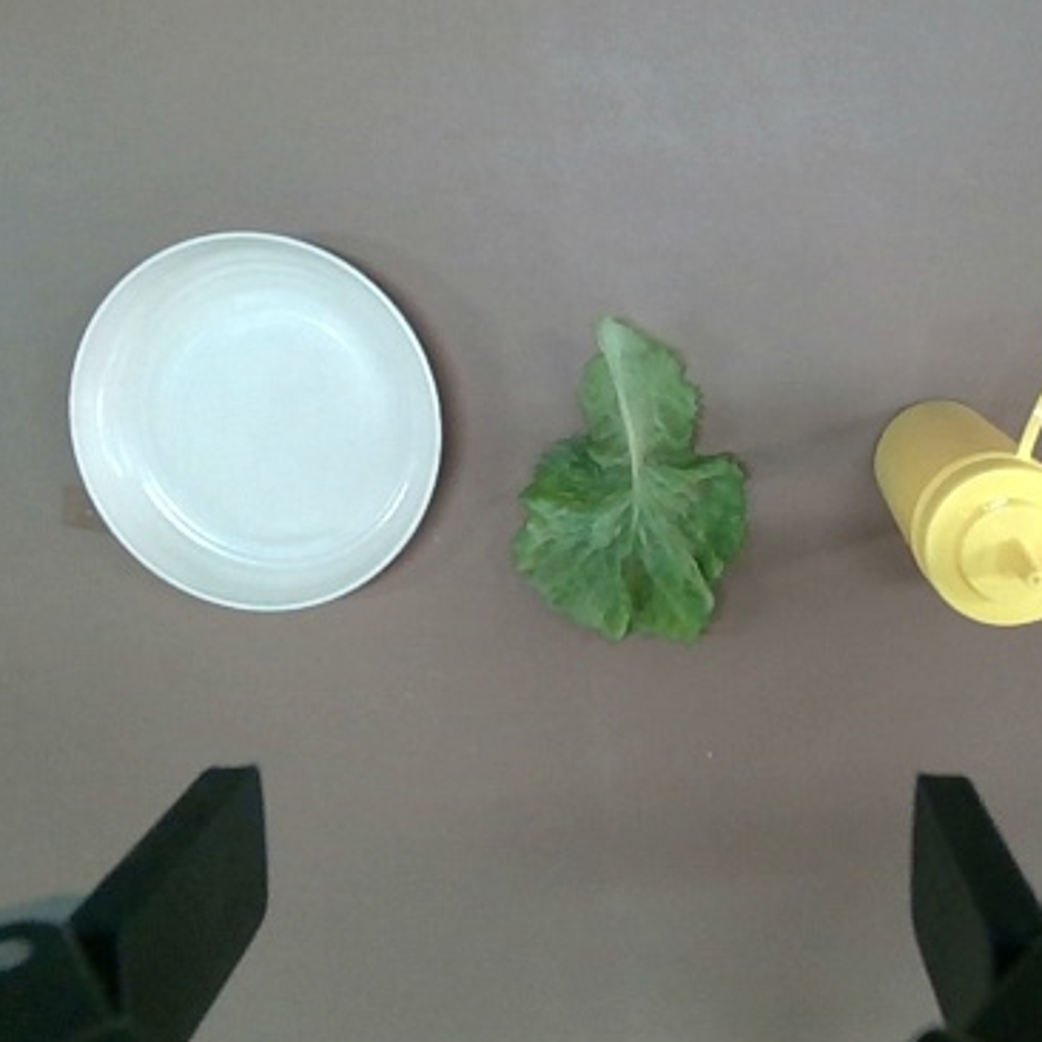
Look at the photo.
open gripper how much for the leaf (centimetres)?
11.0
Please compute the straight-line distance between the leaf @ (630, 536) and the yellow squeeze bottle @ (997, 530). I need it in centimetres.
22.0
